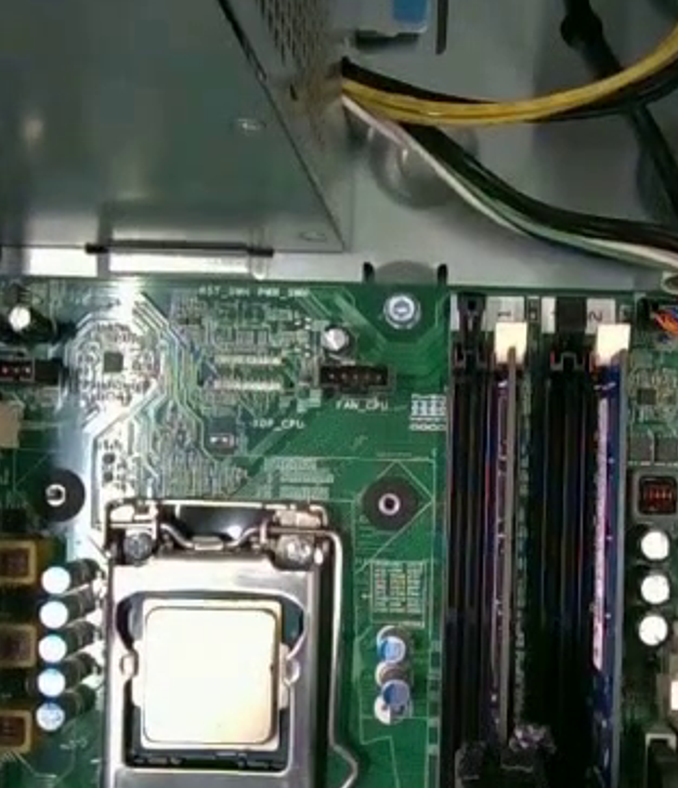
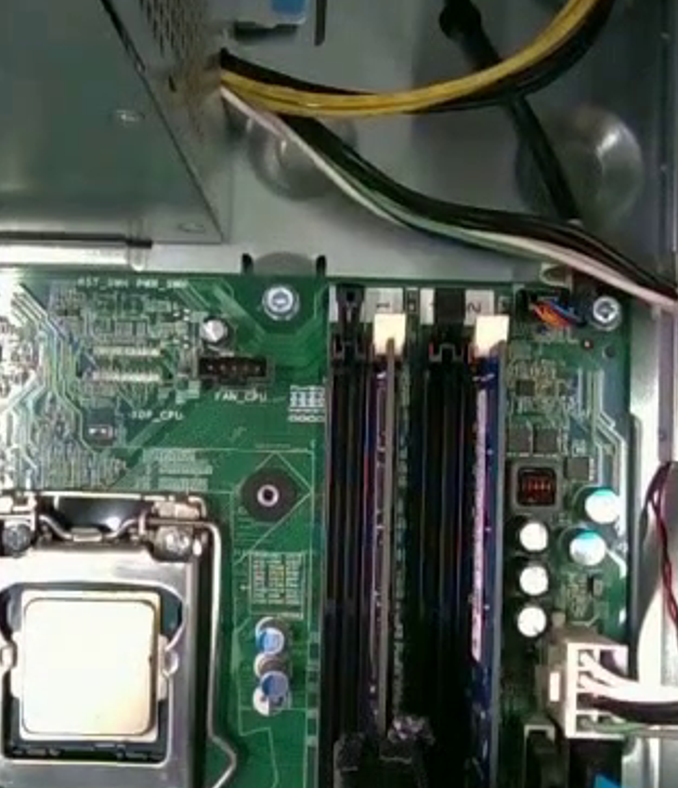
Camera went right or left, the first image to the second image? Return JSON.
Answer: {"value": "right"}
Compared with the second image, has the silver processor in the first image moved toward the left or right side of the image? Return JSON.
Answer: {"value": "right"}
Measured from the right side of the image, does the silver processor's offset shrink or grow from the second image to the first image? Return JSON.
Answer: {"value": "shrink"}
